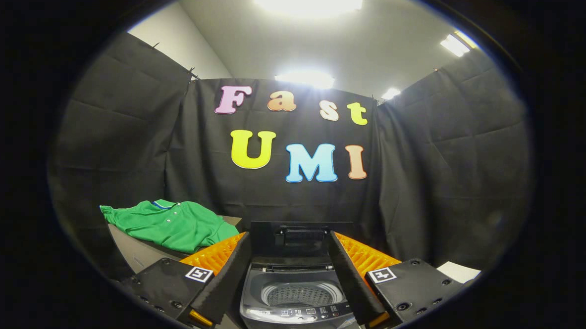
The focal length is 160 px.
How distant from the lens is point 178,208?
1.235 ft

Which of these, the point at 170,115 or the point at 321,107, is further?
the point at 321,107

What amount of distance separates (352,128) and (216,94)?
1.20 meters

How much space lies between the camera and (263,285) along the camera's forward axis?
0.38 metres

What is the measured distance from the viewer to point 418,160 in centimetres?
86.5

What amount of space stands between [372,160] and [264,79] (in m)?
1.24

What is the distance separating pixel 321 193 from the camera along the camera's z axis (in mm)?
1076

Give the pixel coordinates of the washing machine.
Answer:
(294, 295)

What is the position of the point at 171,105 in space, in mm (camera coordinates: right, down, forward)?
(-923, -531, 890)

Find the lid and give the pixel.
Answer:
[297,239]

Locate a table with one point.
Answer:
[136,256]

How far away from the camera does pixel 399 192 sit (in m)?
0.92

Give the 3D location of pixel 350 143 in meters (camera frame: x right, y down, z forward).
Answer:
(0.449, -0.193, 1.197)

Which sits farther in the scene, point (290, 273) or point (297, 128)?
point (297, 128)

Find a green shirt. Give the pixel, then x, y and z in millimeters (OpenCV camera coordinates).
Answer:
[174,225], at (-284, 162, 282)

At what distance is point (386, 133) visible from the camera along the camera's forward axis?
1181 mm

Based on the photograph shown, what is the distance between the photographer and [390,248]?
0.77 meters

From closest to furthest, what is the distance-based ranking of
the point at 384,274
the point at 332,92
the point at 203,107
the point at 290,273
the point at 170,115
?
the point at 384,274
the point at 290,273
the point at 170,115
the point at 203,107
the point at 332,92

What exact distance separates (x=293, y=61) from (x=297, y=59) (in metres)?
0.08

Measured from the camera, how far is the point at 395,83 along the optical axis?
2.13 meters

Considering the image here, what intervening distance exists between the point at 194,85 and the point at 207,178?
37.97 inches
